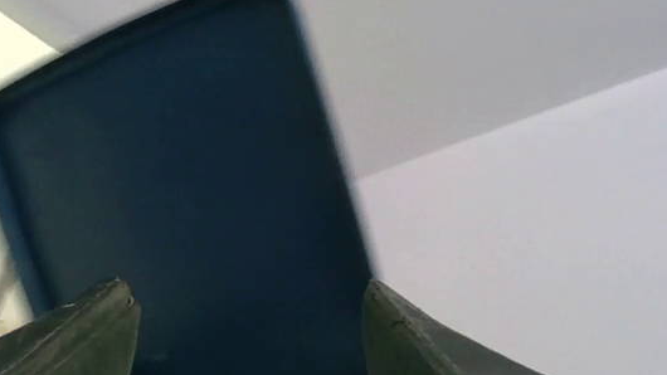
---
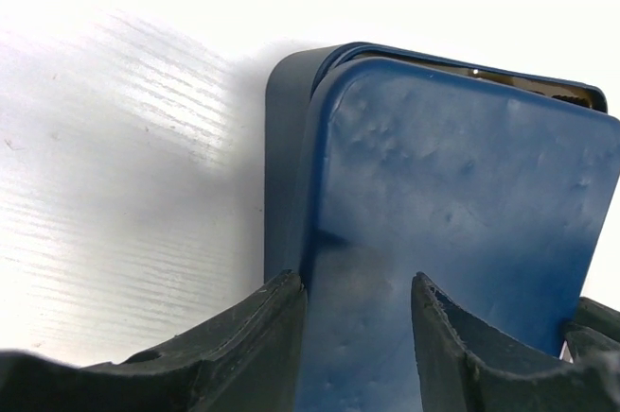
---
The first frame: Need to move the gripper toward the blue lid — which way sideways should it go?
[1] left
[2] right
[1]
